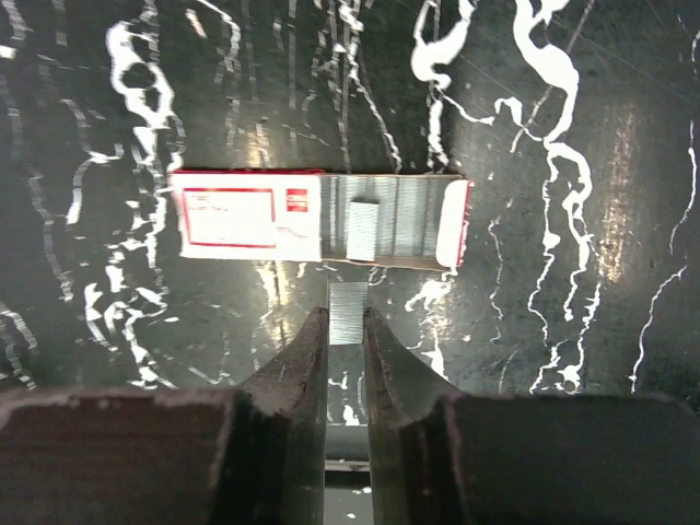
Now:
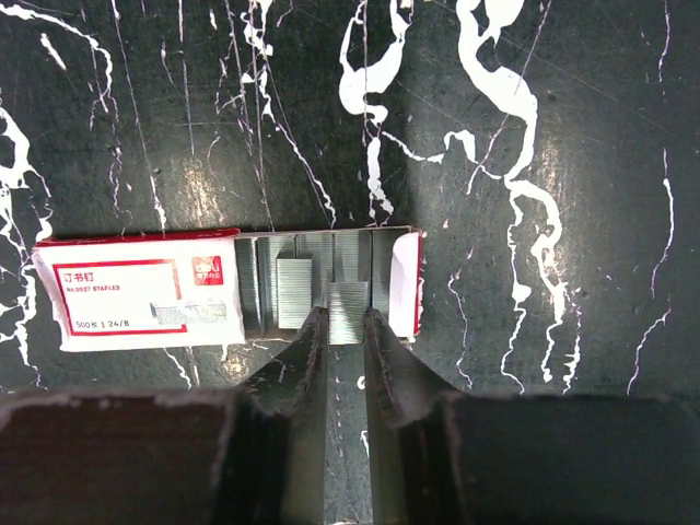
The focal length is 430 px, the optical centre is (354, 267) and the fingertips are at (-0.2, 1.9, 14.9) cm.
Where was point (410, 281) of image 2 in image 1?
[456, 223]
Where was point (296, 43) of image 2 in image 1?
[381, 21]
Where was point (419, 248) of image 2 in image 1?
[466, 196]
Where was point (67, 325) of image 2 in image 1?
[187, 236]
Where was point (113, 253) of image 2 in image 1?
[227, 181]
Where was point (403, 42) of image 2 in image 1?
[468, 22]
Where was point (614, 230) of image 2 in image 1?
[638, 191]
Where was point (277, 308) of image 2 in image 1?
[347, 238]
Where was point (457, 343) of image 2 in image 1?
[492, 280]
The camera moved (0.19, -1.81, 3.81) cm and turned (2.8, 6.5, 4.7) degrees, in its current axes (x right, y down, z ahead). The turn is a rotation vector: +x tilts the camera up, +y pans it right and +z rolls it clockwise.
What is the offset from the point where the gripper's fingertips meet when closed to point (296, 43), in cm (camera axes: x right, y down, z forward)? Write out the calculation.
Same point in image 1: (381, 21)
Lens distortion: small
Corrected for the turn = (381, 21) rotated by (-2.8, -6.5, -4.7) degrees = (313, 48)
Shift in x = 313 - 296 = 17 px
Pixels from centre = 313 - 354 = -41 px
Depth = (focal length · move right - pixels from centre · move ahead) / shift = (430 · 0.19 - (-41) · 3.81) / 17 = (81.7 - (-156.21)) / 17 = 237.91 / 17 = 14.0 cm
Right of the camera = (x - centre x) · depth / focal length = (296 - 354) · 14.0 / 430 = -1.9 cm
Down from the camera = (y - centre y) · depth / focal length = (43 - 267) · 14.0 / 430 = -7.3 cm
Offset = (right, down, depth) - fingertips = (-1.9, -7.3, 14.0) - (-0.2, 1.9, 14.9) = (-1.7, -9.2, -0.9) cm
Would the fingertips close on that exact spot? no
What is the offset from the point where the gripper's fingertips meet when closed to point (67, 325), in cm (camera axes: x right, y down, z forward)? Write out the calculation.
Same point in image 1: (187, 236)
Lens distortion: small
Corrected for the turn = (187, 236) rotated by (-2.8, -6.5, -4.7) degrees = (127, 273)
Shift in x = 127 - 67 = 60 px
Pixels from centre = 127 - 354 = -227 px
Depth = (focal length · move right - pixels from centre · move ahead) / shift = (430 · 0.19 - (-227) · 3.81) / 60 = (81.7 - (-864.87)) / 60 = 946.57 / 60 = 15.8 cm
Right of the camera ≈ -10.7 cm
Down from the camera ≈ 2.2 cm
Offset = (right, down, depth) - fingertips = (-10.7, 2.2, 15.8) - (-0.2, 1.9, 14.9) = (-10.5, 0.3, 0.9) cm
Would the fingertips close on that exact spot? no
